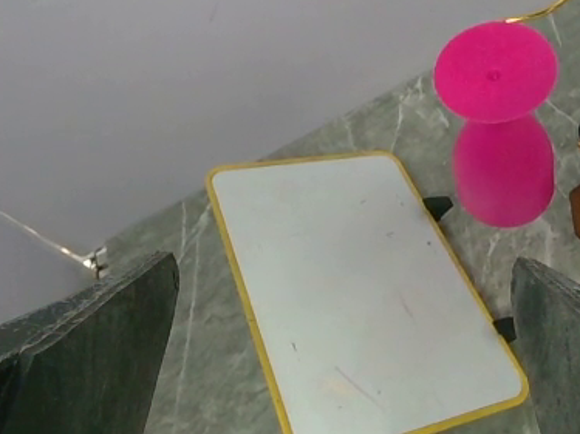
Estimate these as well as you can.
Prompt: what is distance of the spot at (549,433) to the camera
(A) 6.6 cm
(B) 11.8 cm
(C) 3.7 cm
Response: B

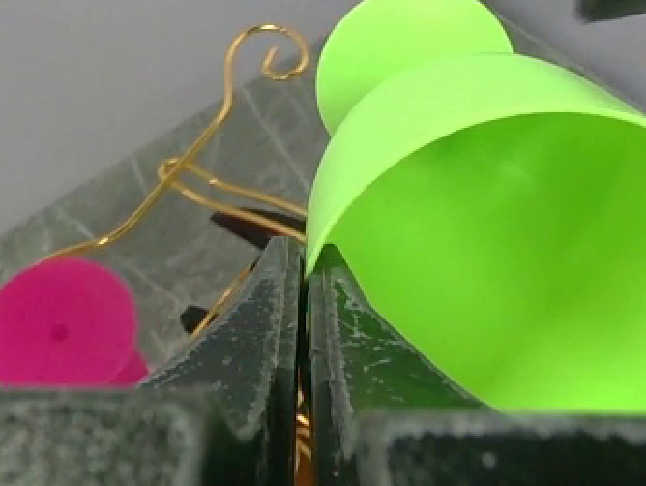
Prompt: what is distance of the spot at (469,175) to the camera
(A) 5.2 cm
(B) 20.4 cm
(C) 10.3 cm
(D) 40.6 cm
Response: B

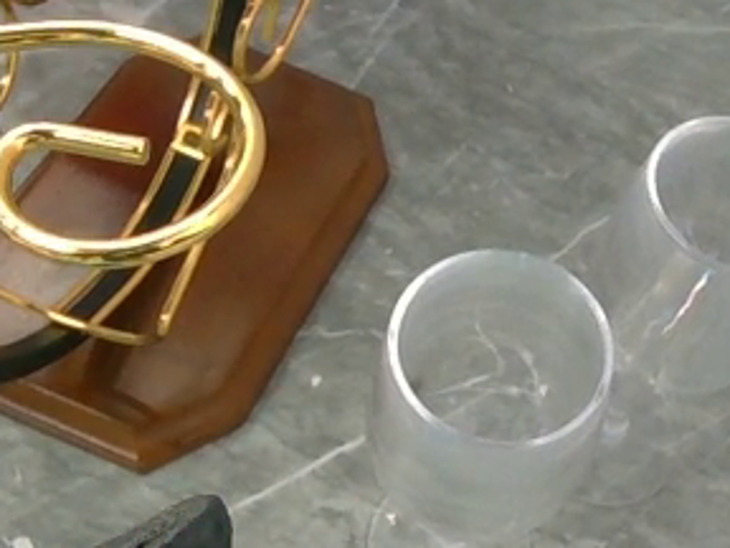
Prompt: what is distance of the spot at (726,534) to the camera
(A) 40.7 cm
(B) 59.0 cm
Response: A

